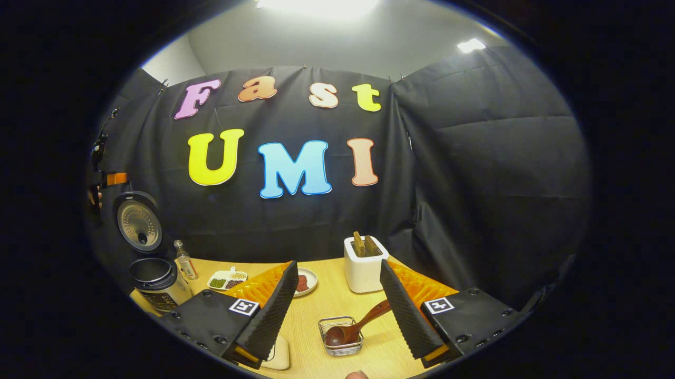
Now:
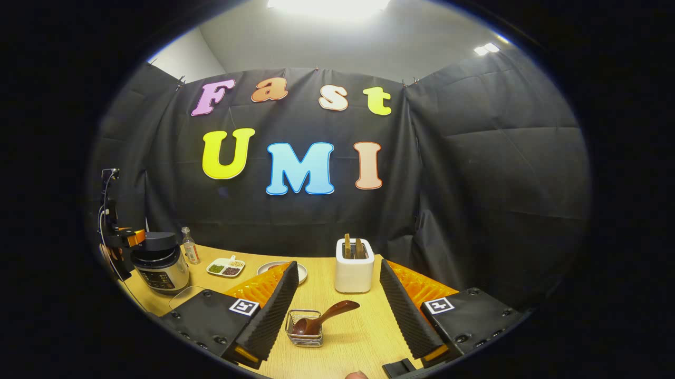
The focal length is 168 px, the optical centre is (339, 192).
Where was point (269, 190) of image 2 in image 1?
[263, 194]
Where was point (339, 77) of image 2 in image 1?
[328, 74]
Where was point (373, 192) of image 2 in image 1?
[370, 189]
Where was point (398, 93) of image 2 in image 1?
[386, 89]
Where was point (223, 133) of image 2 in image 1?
[210, 136]
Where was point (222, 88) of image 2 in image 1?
[207, 89]
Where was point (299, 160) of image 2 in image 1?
[293, 160]
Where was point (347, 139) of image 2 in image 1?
[340, 136]
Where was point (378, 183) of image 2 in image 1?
[374, 179]
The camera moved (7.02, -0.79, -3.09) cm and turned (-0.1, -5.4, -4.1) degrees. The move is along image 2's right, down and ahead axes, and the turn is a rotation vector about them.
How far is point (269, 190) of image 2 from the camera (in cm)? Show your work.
In image 1: (263, 194)
Lens distortion: small
With the camera's turn undone = (263, 194) rotated by (0.1, 5.4, 4.1) degrees = (281, 189)
Disparity in x = 281 - 269 = 12 px
Pixels from centre = 281 - 339 = -58 px
Depth = (focal length * move right - pixels from centre * move ahead) / disparity = (168 * 7.02 - (-58) * (-3.09)) / 12 = (1179.36 - 179.22) / 12 = 1000.14 / 12 = 83.3 cm
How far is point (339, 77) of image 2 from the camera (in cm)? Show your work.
In image 1: (328, 74)
Lens distortion: too large to triangulate
Estimated depth ~ 93.3 cm
